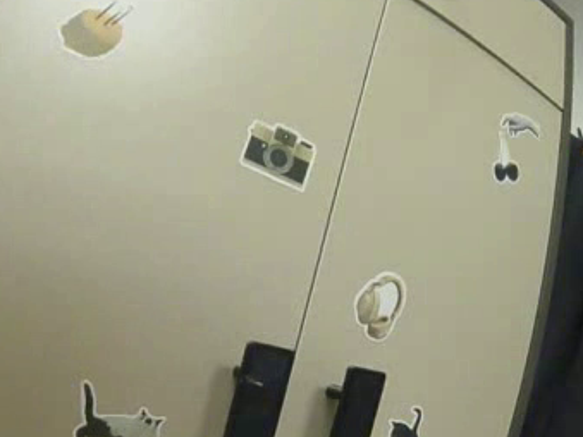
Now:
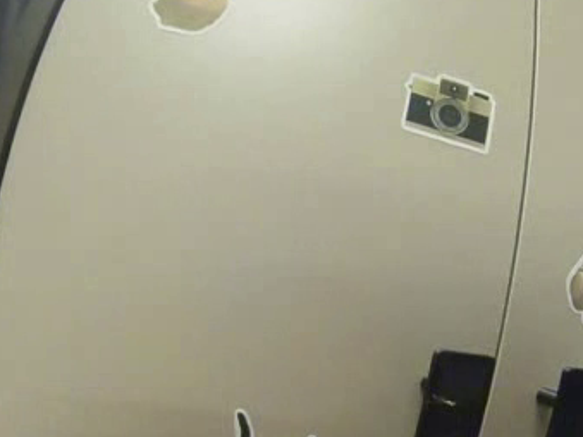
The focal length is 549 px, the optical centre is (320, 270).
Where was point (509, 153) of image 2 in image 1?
[321, 194]
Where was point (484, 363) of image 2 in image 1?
[286, 357]
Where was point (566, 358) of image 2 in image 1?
[350, 360]
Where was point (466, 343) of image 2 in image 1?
[272, 339]
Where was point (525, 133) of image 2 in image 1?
[336, 179]
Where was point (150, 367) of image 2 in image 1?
[12, 341]
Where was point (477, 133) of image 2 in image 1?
[297, 174]
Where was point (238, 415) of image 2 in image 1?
[84, 385]
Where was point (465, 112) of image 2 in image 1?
[291, 156]
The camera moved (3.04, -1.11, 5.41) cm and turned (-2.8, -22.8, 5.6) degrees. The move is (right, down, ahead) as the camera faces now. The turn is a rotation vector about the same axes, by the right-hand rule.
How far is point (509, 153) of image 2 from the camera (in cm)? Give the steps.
In image 1: (321, 194)
Lens distortion: too large to triangulate
Depth ≈ 26.8 cm
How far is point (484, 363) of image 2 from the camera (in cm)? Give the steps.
In image 1: (286, 357)
Lens distortion: too large to triangulate
Depth ≈ 22.2 cm
